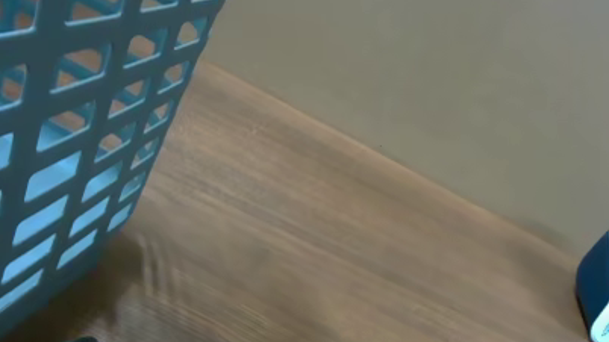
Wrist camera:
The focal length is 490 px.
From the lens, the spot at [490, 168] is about 59.0 cm away.
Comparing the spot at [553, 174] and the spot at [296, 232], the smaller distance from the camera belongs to the spot at [296, 232].
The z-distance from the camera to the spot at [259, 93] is 62.7 cm.
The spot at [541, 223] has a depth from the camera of 59.4 cm.
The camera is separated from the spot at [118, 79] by 19.5 cm.
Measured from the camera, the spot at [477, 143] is 58.3 cm away.
